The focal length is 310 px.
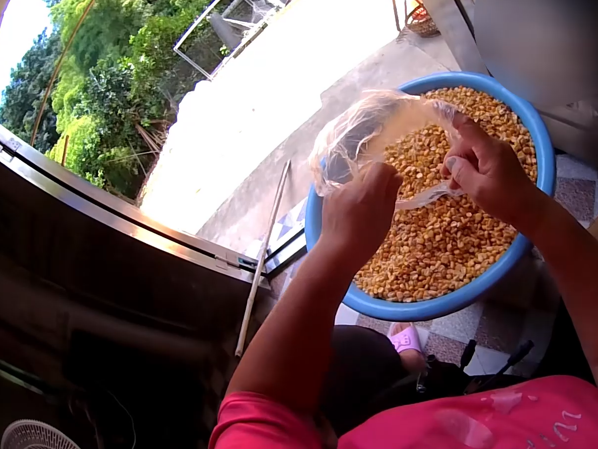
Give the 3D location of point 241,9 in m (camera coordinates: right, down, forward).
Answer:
(-1.921, -5.578, 6.579)

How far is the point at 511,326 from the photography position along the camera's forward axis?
63.1 centimetres

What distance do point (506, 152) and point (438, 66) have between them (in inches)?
65.45

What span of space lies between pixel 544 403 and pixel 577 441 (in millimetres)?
55

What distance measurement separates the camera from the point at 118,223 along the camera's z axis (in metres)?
1.016

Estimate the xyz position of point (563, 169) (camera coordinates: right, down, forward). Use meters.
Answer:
(0.768, -0.167, 0.636)

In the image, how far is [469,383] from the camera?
0.304 metres

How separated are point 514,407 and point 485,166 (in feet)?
0.757

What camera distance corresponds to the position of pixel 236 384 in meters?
0.323

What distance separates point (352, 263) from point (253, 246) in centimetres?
161.6

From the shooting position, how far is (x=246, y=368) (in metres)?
0.323

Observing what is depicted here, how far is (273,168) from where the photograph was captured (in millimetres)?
2353

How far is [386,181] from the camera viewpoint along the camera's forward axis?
30.4 cm

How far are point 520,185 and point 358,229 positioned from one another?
16.9 centimetres

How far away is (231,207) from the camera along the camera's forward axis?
2566mm

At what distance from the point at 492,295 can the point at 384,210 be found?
1.967ft

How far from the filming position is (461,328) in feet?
2.440

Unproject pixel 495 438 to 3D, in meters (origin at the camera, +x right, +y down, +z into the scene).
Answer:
(0.148, 0.186, 0.168)
